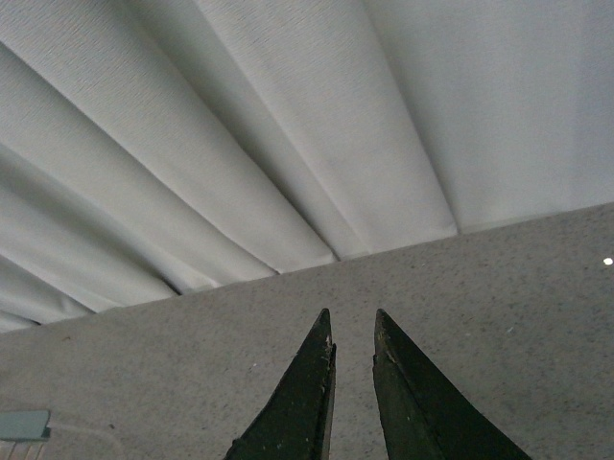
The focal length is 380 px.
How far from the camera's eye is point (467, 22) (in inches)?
9.57

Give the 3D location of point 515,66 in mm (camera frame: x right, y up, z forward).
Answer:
(141, 114, 256)

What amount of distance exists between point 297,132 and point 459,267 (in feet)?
0.700

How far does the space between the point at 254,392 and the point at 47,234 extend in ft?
1.034

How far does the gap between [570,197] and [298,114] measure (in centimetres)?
25.8

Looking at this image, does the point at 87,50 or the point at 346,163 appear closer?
the point at 87,50

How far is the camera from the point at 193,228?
1.369ft

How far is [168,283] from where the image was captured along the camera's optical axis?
0.589 metres

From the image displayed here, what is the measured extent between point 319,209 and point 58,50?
253mm

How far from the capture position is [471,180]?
1.188 ft

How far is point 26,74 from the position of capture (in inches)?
10.83

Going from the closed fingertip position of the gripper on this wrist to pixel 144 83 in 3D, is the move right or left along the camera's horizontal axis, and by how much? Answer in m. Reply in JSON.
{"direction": "left", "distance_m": 0.123}

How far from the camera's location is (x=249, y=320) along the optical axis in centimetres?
47.5

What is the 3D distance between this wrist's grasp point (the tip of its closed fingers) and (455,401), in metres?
0.039

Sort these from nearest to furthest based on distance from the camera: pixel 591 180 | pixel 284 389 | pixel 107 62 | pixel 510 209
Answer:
pixel 284 389 → pixel 107 62 → pixel 591 180 → pixel 510 209

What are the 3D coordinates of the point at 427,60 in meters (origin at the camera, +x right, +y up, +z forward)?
(0.086, 0.125, 0.272)

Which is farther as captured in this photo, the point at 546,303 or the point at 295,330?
the point at 295,330

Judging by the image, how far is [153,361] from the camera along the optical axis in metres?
0.520

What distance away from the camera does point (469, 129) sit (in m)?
0.314

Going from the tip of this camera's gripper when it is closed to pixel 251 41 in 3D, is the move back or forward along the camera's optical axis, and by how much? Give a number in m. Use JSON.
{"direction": "forward", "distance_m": 0.129}

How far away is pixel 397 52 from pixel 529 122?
116mm

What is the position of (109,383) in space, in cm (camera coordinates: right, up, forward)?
(-28.1, -21.3, 53.9)

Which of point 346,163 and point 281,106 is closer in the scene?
point 281,106

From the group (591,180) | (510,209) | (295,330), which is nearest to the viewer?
(591,180)

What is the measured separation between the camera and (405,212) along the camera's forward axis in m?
0.368

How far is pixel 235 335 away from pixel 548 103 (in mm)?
397

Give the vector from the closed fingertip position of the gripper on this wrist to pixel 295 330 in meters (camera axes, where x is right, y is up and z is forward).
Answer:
(-0.022, -0.086, 0.334)
